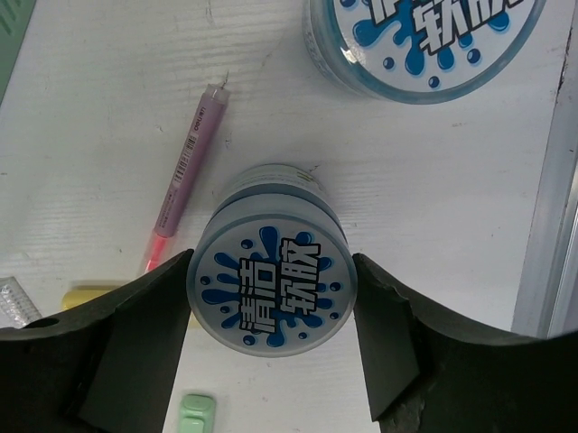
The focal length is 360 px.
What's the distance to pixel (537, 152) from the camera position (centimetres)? 18.4 cm
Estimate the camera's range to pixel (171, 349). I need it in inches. 4.5 in
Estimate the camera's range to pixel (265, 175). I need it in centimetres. 16.0 cm
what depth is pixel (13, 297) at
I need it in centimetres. 20.7 cm
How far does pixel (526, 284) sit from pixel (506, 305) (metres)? 0.018 m
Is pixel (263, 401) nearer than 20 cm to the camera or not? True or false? false
